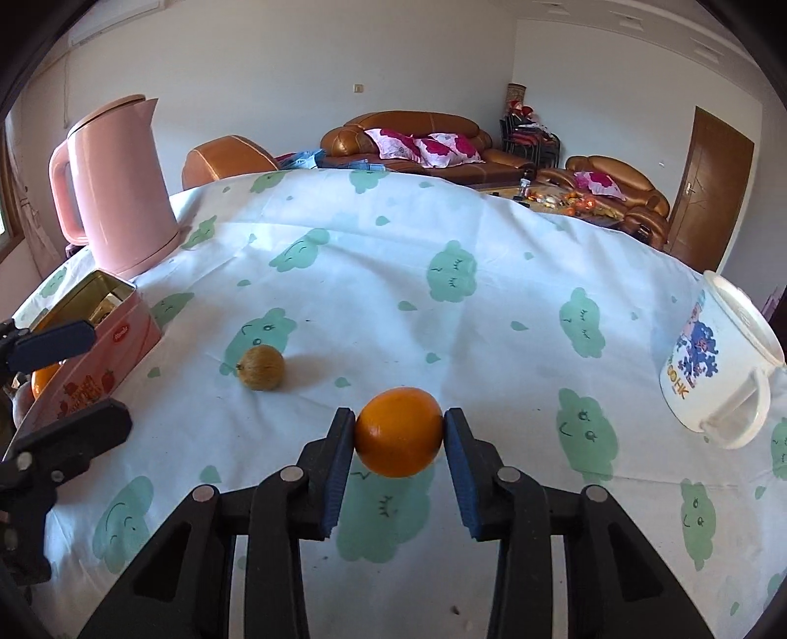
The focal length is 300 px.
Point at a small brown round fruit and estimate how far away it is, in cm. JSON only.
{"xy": [261, 366], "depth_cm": 15.2}
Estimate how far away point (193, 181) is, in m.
1.13
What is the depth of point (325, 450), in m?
0.09
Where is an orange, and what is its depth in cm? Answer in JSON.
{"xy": [397, 432], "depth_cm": 10.6}
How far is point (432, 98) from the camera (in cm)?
247.8
